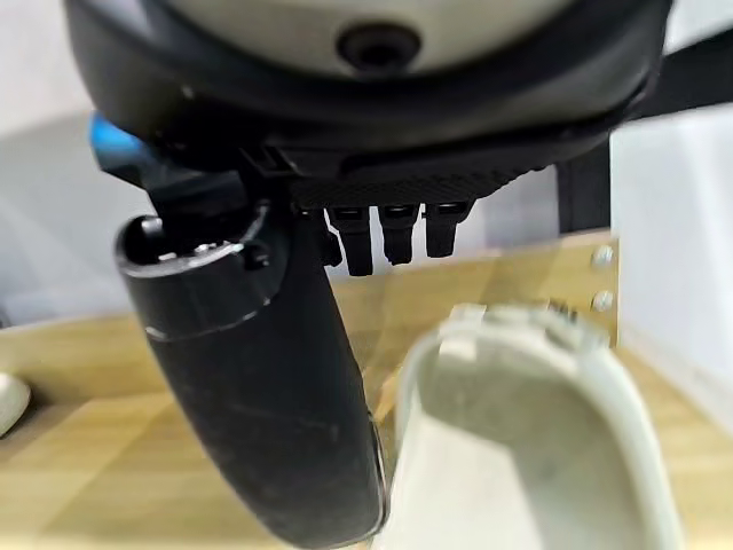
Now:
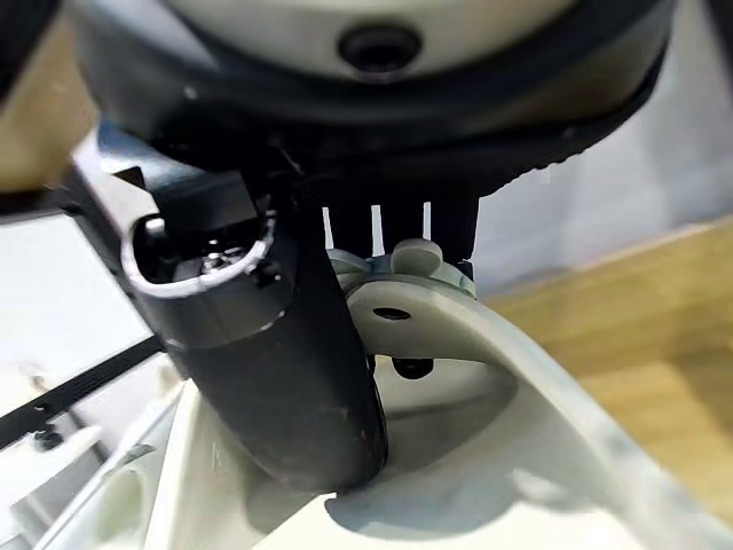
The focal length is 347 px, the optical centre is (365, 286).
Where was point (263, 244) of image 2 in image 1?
moved
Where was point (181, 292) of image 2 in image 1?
moved
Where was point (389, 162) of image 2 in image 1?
on the gripper
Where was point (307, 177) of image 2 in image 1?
on the gripper
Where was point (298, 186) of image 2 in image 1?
on the gripper
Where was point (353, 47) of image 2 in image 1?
on the gripper
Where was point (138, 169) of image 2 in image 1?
on the gripper
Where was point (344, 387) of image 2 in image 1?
on the gripper
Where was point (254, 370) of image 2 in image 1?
on the gripper
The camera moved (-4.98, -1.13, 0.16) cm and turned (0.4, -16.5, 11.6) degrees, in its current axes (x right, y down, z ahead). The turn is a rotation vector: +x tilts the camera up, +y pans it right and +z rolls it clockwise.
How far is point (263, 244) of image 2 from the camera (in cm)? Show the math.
In image 1: it moved, so can't triangulate
Depth by eye ~ 5.4 cm
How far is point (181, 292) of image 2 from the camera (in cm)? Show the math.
In image 1: it moved, so can't triangulate
Depth by eye ~ 5.2 cm
